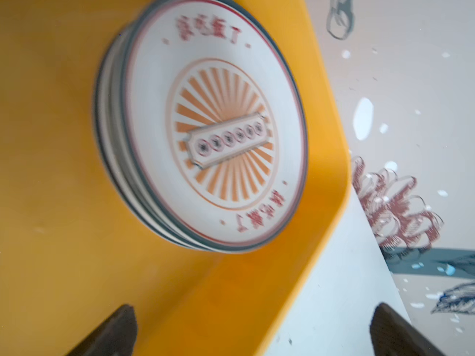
From the hand camera's perspective, the white sunburst plate at (209,110) is offset from the gripper centerline by 2 inches up.
The sideways correction needed to align the end effector with the yellow plastic bin at (29,249) is 5 inches left.
Measured against the claw, the white sunburst plate at (209,110) lies left.
